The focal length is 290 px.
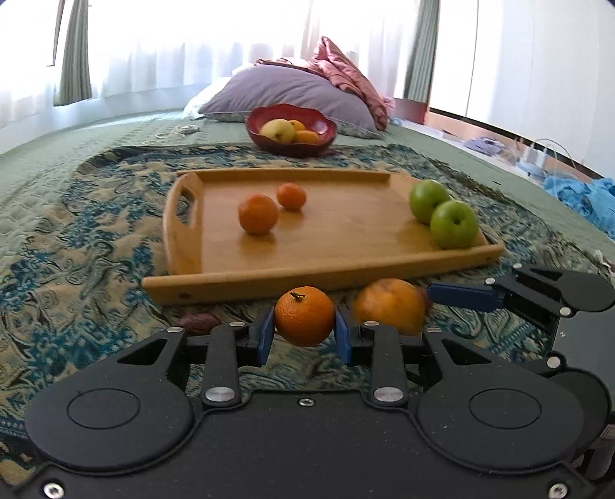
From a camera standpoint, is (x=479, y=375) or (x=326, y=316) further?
(x=326, y=316)

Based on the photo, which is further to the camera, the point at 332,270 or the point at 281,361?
the point at 332,270

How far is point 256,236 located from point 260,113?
1.629ft

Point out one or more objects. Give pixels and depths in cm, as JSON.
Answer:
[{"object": "wooden tray", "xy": [231, 286], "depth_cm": 20.0}, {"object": "dark date", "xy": [200, 321], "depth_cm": 16.9}, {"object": "small tangerine", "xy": [304, 316], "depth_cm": 13.3}]

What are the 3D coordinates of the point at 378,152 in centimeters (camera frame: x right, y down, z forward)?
(18.7, -23.2, 70.8)

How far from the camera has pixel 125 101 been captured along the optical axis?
1304 millimetres

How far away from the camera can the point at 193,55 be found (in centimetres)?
129.8

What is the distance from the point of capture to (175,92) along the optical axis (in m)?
1.381

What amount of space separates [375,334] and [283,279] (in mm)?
124

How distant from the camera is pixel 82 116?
122.6 cm

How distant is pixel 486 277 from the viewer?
0.270 metres

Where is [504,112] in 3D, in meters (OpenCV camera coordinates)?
(0.997, -0.652, 1.072)

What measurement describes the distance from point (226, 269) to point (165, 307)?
6.3 centimetres

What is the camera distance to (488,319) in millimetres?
214

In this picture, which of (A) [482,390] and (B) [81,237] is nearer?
(A) [482,390]

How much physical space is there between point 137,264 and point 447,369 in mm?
255

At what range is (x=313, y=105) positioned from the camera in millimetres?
937

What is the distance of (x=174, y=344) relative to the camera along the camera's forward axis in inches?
3.20
